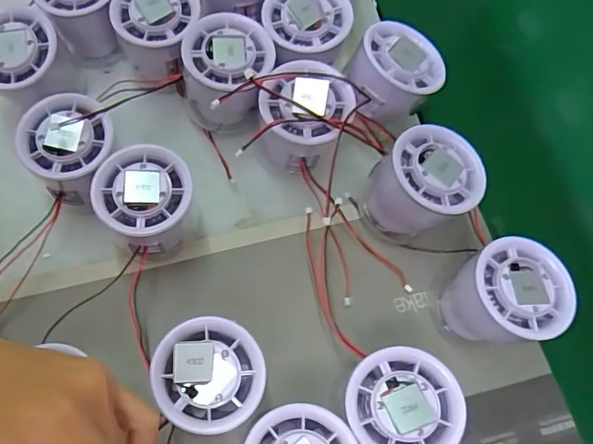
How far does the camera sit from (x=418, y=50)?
0.339 metres

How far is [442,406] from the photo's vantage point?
250 millimetres

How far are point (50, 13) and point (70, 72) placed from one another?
0.048 m

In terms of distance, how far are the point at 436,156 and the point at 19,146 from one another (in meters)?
0.245

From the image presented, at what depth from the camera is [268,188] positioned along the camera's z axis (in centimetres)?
34.4

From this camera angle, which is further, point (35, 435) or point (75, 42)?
point (75, 42)

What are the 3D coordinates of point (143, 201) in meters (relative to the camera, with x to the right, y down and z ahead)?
(-0.087, -0.011, 0.270)

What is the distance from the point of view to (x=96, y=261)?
0.305 meters

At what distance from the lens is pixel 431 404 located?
0.245m

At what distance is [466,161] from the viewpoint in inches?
12.22

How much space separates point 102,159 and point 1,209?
0.312ft

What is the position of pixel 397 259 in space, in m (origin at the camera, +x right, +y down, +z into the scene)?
(0.064, 0.026, 0.331)

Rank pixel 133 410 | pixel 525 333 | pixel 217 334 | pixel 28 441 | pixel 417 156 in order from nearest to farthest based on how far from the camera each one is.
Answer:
pixel 28 441 < pixel 133 410 < pixel 217 334 < pixel 525 333 < pixel 417 156

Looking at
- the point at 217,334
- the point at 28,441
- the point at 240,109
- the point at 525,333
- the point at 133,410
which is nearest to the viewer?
the point at 28,441

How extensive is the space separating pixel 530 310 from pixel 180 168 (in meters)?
0.207

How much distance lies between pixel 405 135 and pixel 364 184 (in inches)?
2.19

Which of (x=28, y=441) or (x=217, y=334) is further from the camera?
(x=217, y=334)

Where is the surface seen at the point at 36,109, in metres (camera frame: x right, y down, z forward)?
(-0.156, -0.068, 0.283)

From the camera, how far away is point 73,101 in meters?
0.291

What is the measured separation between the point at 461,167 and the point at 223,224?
0.487ft

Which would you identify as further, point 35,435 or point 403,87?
point 403,87

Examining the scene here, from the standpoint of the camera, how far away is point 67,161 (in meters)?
0.276

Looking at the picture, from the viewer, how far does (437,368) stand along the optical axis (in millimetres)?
255
